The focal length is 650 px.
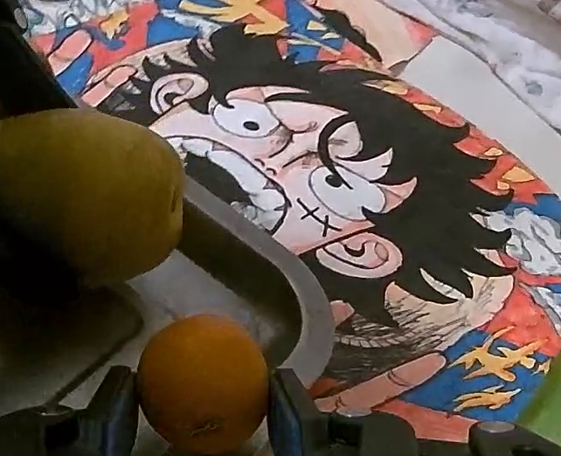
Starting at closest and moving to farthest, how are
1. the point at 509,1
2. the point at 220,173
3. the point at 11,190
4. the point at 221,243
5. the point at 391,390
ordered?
the point at 11,190 → the point at 391,390 → the point at 221,243 → the point at 220,173 → the point at 509,1

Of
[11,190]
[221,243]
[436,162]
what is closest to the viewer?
[11,190]

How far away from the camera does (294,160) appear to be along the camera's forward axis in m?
0.28

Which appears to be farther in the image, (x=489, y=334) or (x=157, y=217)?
(x=489, y=334)

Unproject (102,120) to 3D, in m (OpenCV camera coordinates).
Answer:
(-0.051, -0.031, 0.181)

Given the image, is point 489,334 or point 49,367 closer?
point 49,367

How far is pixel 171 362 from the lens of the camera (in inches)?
5.32

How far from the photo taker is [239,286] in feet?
0.73

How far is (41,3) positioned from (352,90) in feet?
0.55

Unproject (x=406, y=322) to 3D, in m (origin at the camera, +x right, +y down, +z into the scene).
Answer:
(0.046, 0.034, 0.233)

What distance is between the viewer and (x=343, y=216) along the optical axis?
26.2 cm

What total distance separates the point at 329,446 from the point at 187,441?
0.145ft

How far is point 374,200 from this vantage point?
27.3cm

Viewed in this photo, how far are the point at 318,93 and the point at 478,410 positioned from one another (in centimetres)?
17.6

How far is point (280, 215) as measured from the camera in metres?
0.25

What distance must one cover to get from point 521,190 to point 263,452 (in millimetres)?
196

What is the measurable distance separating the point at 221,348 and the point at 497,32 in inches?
13.06

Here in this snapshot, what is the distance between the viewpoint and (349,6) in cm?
40.1

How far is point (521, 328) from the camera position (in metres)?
0.23

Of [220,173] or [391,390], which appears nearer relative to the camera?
[391,390]

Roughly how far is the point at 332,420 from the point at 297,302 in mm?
107

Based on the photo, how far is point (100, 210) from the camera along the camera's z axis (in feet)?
0.57

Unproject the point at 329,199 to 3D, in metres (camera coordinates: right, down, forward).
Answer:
(0.020, -0.011, 0.265)
